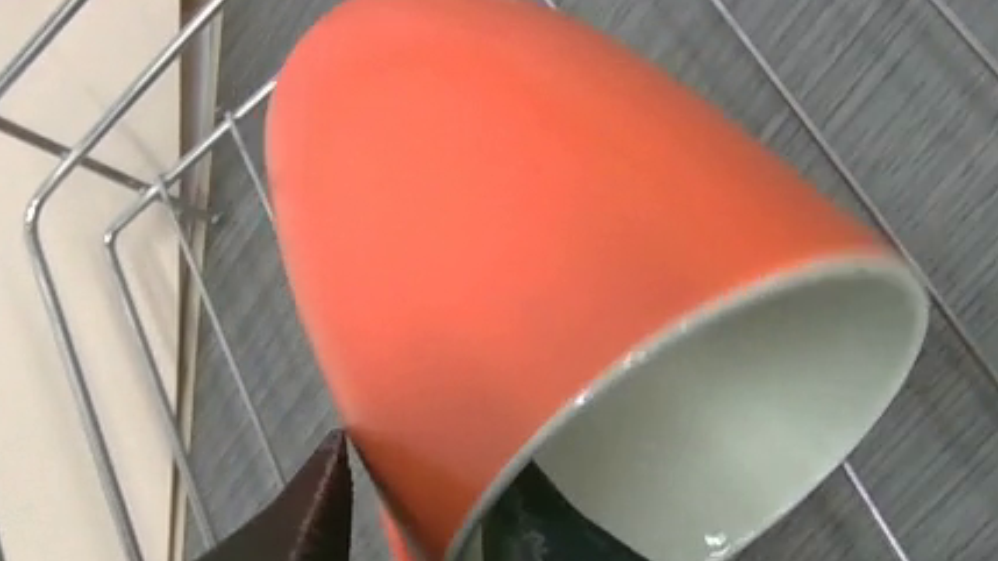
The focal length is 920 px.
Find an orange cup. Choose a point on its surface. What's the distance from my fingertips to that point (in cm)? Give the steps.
Where the fingertips would meet: pixel (426, 459), depth: about 14.9 cm
Orange cup: pixel (561, 229), depth: about 11.1 cm
Forward = object depth - fingertip depth = 11.1 - 14.9 = -3.8 cm
Right of the fingertips: about 1.7 cm
Down from the fingertips: about -3.2 cm
Straight-line distance = sqrt(forward^2 + right^2 + down^2) = sqrt((-3.8)^2 + 1.7^2 + (-3.2)^2) = 5.3 cm
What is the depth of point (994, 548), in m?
0.174
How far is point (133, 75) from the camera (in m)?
0.302
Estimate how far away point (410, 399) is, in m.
0.118
